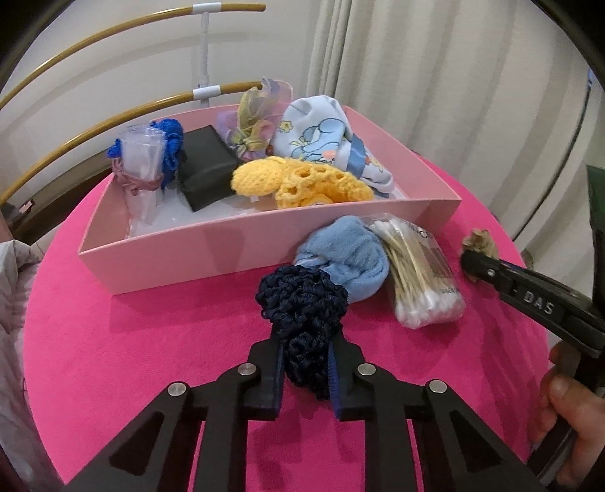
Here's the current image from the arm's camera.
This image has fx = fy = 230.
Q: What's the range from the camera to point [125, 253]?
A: The range from the camera to point [125, 253] is 11.9 cm.
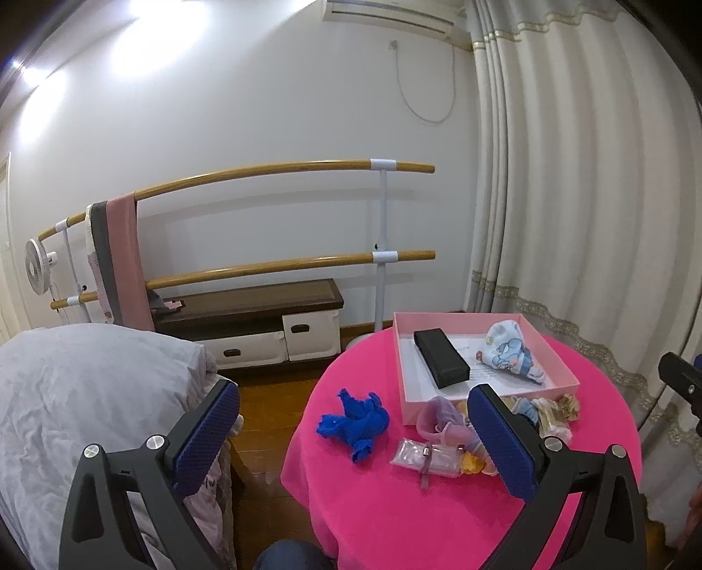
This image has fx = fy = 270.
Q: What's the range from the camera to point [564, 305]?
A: The range from the camera to point [564, 305] is 114.1 cm.
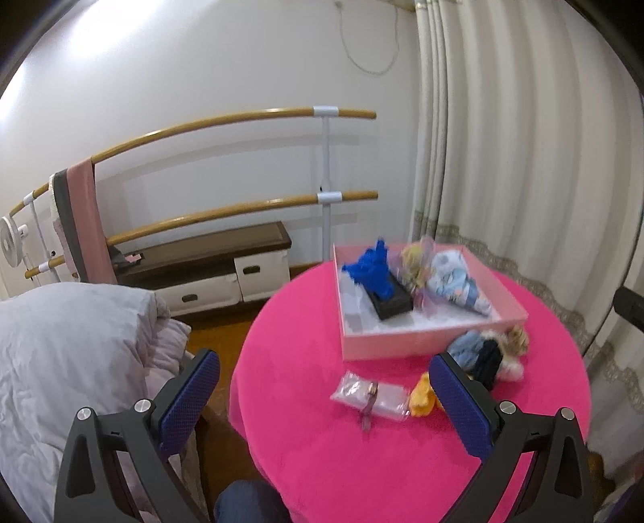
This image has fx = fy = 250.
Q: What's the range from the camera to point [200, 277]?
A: The range from the camera to point [200, 277] is 134.3 cm.
